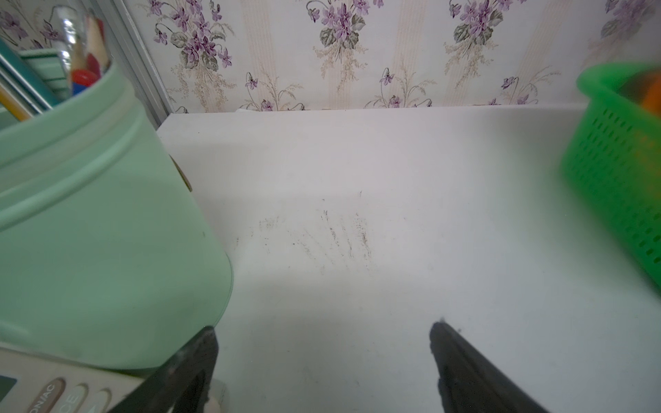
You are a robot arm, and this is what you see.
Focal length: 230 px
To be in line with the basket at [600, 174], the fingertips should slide 267 mm right.
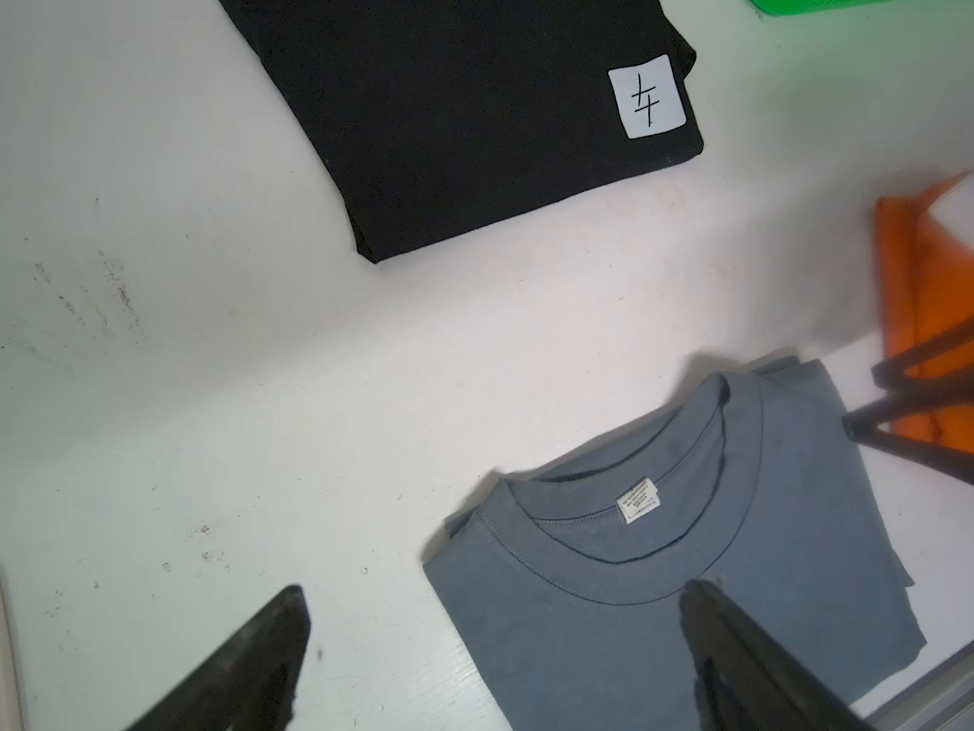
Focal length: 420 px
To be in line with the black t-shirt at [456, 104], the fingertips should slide 30 mm left.
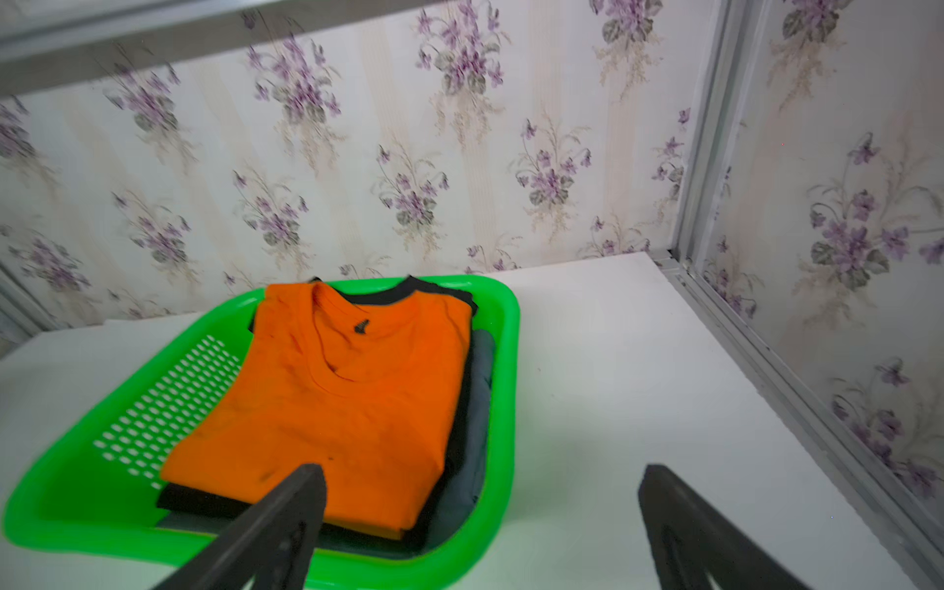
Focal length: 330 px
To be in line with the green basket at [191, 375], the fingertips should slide 305 mm left.
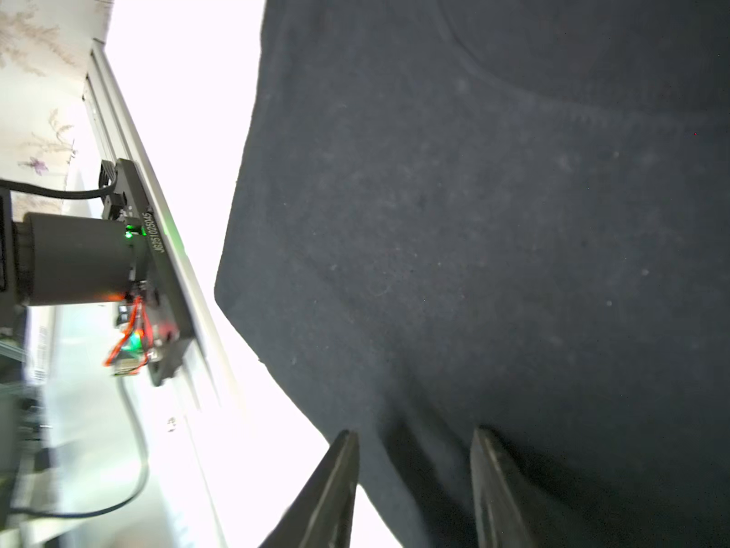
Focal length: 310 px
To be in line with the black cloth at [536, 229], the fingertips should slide 34 mm right.
